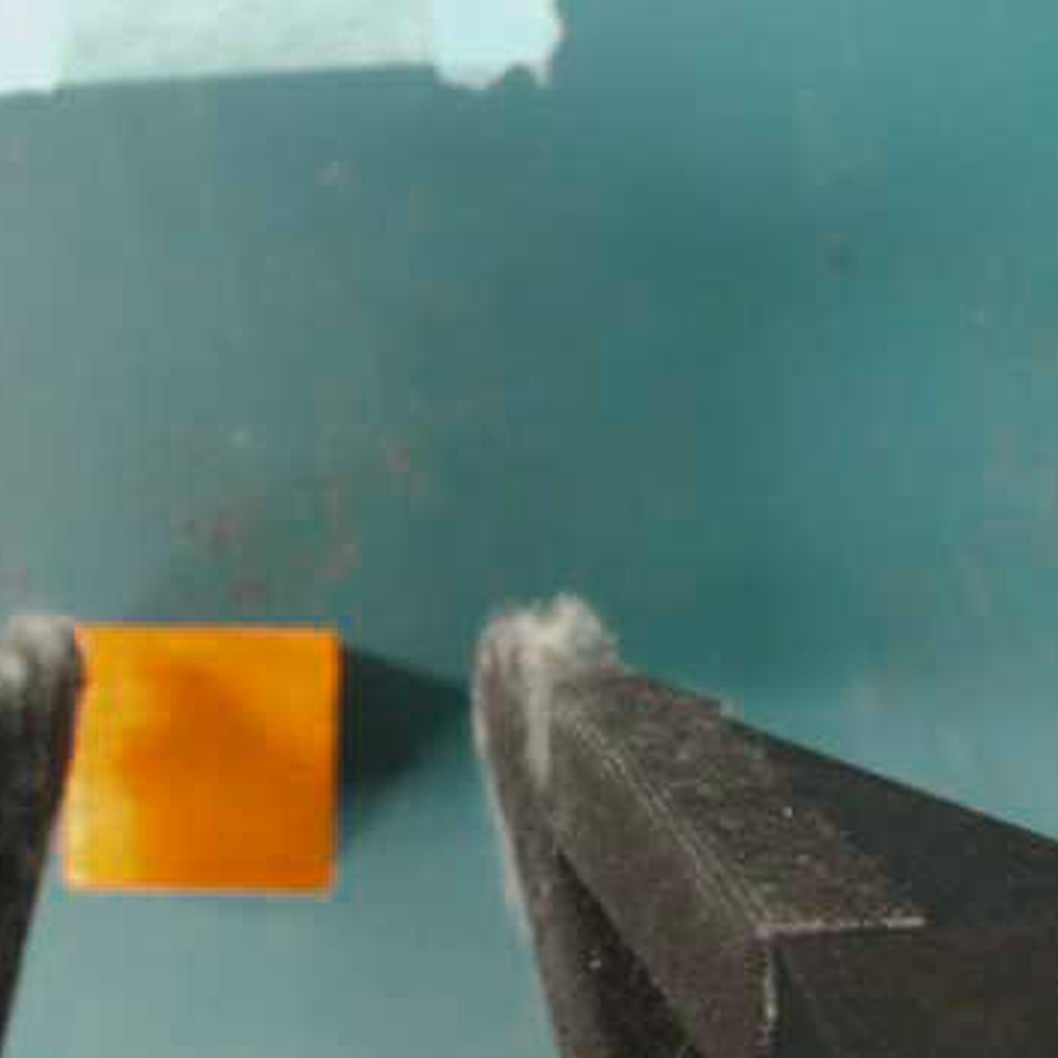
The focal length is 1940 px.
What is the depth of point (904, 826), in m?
0.10
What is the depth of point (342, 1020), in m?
0.20
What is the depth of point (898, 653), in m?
0.20
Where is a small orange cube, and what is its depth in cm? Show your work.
Location: (207, 754)
Endpoints: (197, 891), (203, 628)
Apparent size = √((203 − 197)² + (891 − 628)²) = 263 px
True size ≈ 2.4 cm
Distance = focal length × true size / apparent size = 1940 × 2.4 / 263 = 17.7 cm
